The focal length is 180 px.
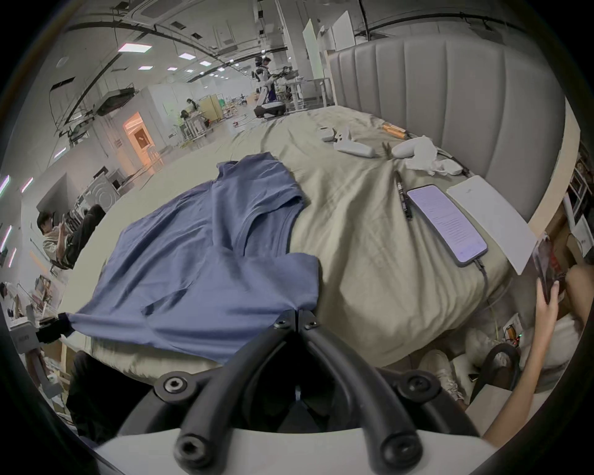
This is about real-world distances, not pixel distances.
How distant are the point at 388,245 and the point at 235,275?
0.204 metres

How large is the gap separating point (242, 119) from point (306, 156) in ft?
17.124

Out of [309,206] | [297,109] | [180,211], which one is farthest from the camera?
[297,109]

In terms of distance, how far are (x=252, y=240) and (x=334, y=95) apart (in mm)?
1087

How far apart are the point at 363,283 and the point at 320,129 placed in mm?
580

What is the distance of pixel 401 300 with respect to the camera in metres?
0.169

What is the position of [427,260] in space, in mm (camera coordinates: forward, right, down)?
(190, 171, 30)

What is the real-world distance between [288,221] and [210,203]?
0.226 m

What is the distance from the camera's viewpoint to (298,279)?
0.188 m

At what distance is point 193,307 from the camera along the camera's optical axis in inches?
7.37

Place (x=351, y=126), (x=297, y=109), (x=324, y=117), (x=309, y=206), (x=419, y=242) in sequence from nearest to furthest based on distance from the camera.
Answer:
(x=419, y=242) → (x=309, y=206) → (x=351, y=126) → (x=324, y=117) → (x=297, y=109)

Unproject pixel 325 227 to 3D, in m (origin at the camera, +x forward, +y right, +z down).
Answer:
(0.261, 0.042, -0.016)

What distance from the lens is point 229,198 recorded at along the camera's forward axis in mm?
357

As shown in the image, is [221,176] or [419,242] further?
[221,176]

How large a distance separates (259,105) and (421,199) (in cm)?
432.1

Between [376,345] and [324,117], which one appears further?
[324,117]

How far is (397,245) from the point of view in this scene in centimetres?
21.5

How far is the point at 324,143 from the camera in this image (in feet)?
1.544

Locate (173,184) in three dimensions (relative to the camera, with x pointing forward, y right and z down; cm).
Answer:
(56.8, -49.4, -21.3)

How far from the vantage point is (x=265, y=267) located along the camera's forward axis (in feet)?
0.675

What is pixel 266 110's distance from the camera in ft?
10.449

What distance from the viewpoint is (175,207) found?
410 mm
